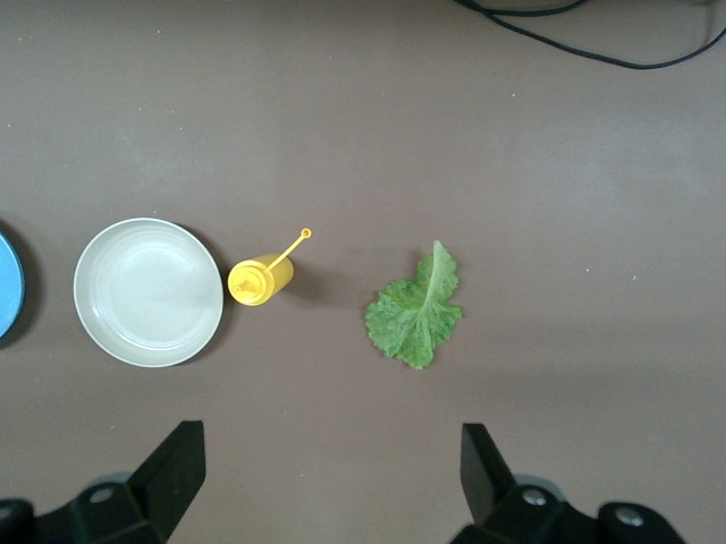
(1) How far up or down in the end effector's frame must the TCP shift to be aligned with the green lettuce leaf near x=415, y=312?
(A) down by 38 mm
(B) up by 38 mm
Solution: A
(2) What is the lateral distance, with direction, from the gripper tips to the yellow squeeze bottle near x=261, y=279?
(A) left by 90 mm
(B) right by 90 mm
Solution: A
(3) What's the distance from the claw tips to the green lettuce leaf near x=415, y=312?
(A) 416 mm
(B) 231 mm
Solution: A
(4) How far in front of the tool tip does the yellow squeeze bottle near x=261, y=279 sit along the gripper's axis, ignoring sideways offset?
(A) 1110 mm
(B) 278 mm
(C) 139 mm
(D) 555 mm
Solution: B
